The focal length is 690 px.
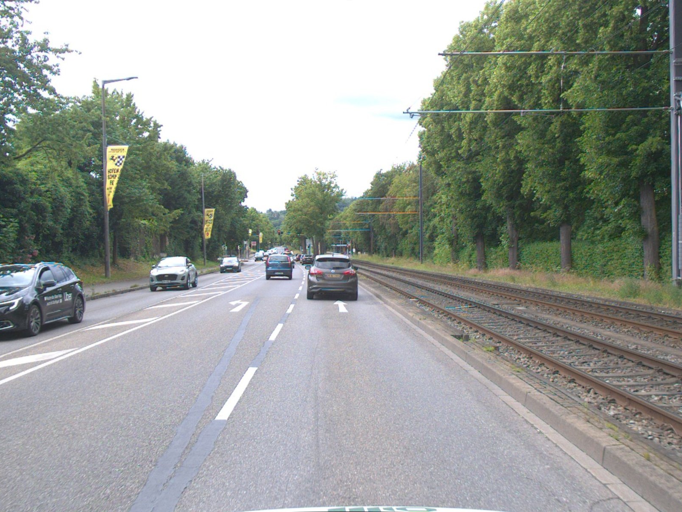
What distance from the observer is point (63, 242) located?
35.8 m

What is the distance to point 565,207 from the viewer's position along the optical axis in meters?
32.9

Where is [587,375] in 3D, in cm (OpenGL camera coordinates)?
(321, -148, -894)

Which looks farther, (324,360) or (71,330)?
(71,330)

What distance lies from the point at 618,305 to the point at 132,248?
4346cm

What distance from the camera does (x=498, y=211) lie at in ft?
130

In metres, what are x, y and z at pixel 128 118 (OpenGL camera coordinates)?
(-14.63, 8.97, -47.34)

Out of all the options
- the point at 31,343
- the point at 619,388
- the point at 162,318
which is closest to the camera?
the point at 619,388

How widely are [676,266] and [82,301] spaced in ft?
58.4

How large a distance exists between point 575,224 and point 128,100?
31.6 meters

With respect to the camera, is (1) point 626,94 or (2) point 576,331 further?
(1) point 626,94

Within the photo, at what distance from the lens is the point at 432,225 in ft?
251

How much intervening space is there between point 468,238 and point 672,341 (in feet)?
120

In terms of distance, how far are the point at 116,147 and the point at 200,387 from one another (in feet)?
112

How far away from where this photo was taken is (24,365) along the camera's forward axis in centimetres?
974

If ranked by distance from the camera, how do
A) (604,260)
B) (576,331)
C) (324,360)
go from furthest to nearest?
(604,260) > (576,331) > (324,360)

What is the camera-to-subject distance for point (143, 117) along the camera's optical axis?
156 feet

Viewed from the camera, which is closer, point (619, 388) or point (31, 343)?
point (619, 388)

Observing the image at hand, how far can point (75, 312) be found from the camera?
1629 centimetres

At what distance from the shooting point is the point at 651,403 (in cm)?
712

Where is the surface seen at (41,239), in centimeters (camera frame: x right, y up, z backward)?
(-1484, 78, -3428)

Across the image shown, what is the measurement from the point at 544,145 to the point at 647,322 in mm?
18944

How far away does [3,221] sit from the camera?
2947cm
